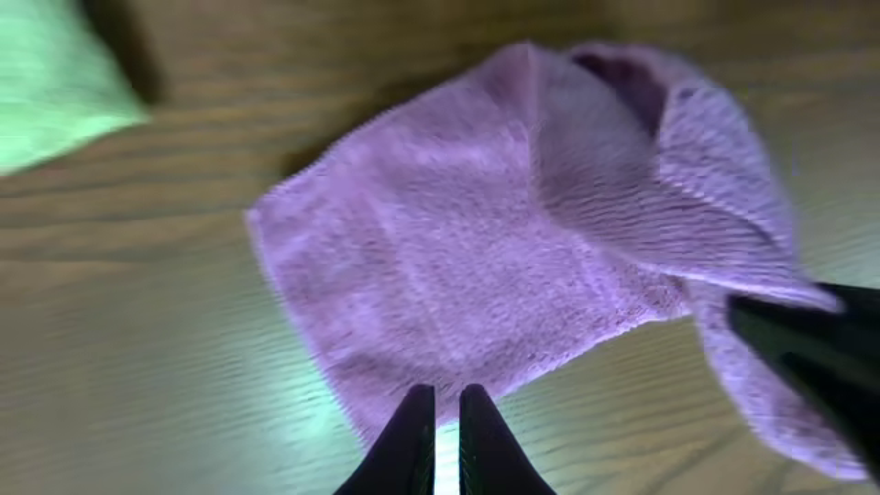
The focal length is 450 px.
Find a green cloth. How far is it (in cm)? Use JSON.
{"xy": [69, 102], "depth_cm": 16.4}
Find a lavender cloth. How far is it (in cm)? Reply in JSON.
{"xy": [600, 138], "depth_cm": 12.2}
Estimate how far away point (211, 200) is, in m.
0.210
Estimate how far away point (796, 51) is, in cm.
23.9
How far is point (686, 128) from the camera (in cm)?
11.3
